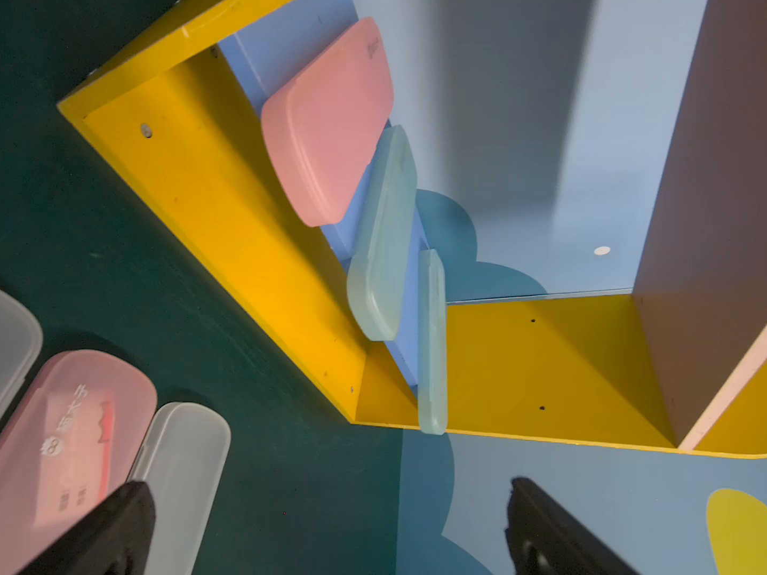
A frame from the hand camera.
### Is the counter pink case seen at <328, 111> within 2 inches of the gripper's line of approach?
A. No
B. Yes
A.

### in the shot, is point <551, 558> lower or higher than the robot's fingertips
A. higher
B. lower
B.

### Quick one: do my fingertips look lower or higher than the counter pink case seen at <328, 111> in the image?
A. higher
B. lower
B.

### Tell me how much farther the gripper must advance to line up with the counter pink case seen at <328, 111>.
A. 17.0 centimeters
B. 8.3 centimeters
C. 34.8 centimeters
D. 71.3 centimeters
A.

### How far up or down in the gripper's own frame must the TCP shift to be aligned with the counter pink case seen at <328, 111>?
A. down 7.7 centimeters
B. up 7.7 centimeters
B.

